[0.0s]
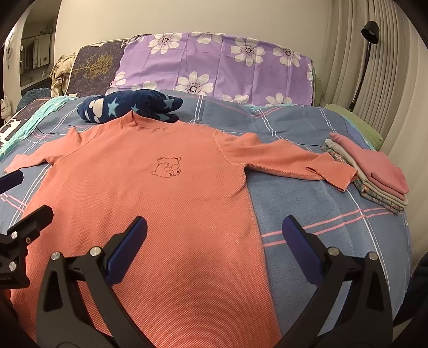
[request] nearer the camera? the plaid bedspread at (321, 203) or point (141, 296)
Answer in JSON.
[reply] {"estimate": "point (141, 296)"}
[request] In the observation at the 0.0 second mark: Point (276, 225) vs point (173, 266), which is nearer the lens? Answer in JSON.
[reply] {"estimate": "point (173, 266)"}
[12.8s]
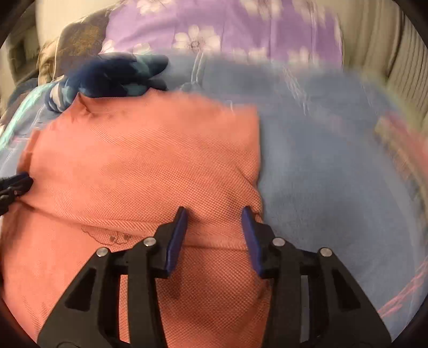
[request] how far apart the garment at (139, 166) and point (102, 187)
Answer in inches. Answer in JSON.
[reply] {"estimate_in": 1.7}
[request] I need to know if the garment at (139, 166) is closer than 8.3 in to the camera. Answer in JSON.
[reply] {"estimate": true}
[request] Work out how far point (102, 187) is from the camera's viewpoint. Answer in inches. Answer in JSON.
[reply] {"estimate_in": 4.9}
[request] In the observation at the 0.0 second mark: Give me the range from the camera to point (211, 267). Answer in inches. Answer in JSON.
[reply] {"estimate_in": 5.9}
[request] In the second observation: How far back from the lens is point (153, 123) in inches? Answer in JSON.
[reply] {"estimate_in": 6.8}
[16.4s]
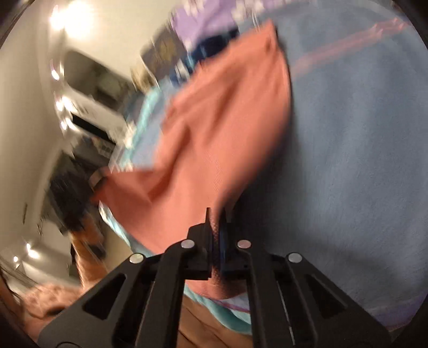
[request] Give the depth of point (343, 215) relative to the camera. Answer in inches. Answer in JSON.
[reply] {"estimate_in": 3.3}
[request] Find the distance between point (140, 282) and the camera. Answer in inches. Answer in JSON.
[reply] {"estimate_in": 2.2}
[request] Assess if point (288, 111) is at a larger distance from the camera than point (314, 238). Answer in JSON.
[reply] {"estimate": true}
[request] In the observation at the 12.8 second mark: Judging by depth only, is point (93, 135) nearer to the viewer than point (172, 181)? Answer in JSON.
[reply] {"estimate": false}
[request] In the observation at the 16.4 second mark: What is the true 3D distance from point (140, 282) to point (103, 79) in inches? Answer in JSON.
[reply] {"estimate_in": 179.1}
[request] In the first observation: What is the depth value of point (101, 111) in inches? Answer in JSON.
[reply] {"estimate_in": 15.5}
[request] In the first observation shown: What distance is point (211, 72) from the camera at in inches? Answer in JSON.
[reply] {"estimate_in": 37.3}
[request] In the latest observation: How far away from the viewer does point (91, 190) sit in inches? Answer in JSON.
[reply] {"estimate_in": 10.6}
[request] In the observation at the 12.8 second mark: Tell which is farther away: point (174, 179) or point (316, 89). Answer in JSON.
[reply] {"estimate": "point (316, 89)"}
